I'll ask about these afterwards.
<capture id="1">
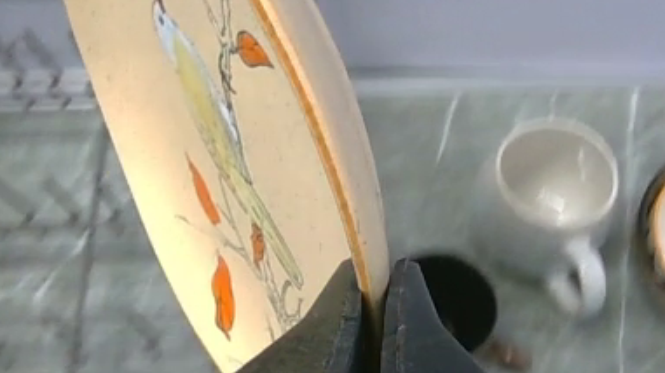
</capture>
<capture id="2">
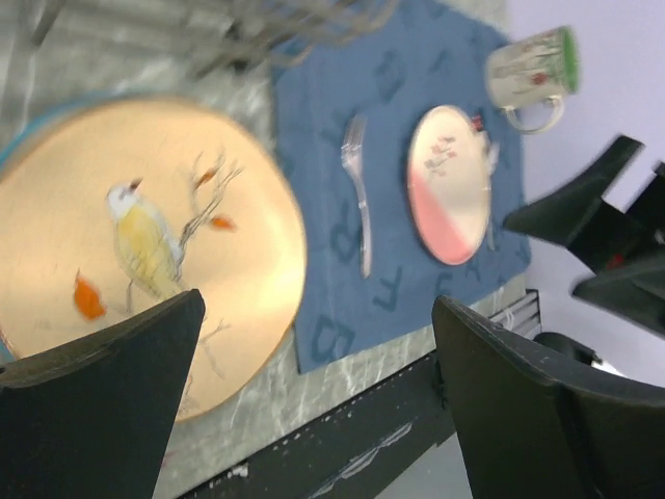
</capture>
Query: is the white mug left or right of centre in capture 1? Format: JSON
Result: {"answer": "right"}
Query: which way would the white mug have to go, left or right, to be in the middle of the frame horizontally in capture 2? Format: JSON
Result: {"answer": "left"}
